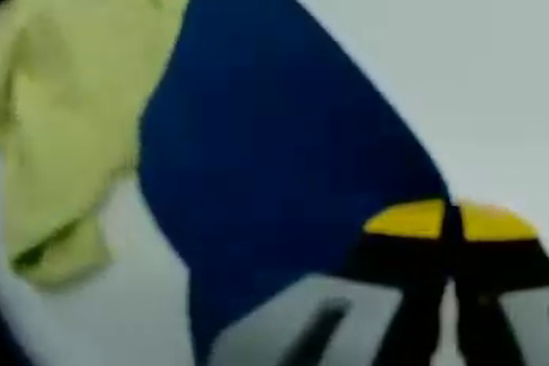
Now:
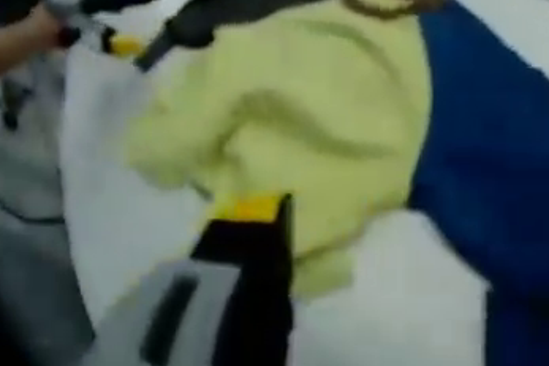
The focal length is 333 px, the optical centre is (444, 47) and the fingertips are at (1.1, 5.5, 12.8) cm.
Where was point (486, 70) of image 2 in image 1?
[248, 1]
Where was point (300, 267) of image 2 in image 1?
[49, 250]
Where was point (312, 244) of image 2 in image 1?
[53, 223]
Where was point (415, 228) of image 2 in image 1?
[136, 199]
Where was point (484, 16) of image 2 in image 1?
out of view
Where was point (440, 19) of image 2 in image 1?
out of view
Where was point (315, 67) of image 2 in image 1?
out of view
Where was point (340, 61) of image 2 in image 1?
out of view
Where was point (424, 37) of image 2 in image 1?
out of view
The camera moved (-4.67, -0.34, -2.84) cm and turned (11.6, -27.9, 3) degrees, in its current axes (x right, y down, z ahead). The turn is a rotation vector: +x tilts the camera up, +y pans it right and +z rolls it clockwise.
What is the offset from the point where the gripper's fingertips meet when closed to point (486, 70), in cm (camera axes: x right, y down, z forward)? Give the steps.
In image 1: (248, 1)
Lens distortion: too large to triangulate
Depth ≈ 26.2 cm
Right of the camera = (x − centre x) × depth ÷ focal length = (486 − 444) × 26.2 ÷ 333 = 3.3 cm
Down from the camera = (y − centre y) × depth ÷ focal length = (70 − 47) × 26.2 ÷ 333 = 1.8 cm
From the fingertips = (right, down, depth) − fingertips = (3.3, 1.8, 26.2) − (1.1, 5.5, 12.8) = (2.2, -3.7, 13.4) cm
Between the fingers? no
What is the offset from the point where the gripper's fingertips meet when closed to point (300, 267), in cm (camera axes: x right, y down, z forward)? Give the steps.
In image 1: (49, 250)
Lens distortion: too large to triangulate
Depth ≈ 15.2 cm
Right of the camera ≈ -8.5 cm
Down from the camera ≈ 13.0 cm
From the fingertips = (right, down, depth) − fingertips = (-8.5, 13.0, 15.2) − (1.1, 5.5, 12.8) = (-9.6, 7.5, 2.4) cm
Between the fingers? no
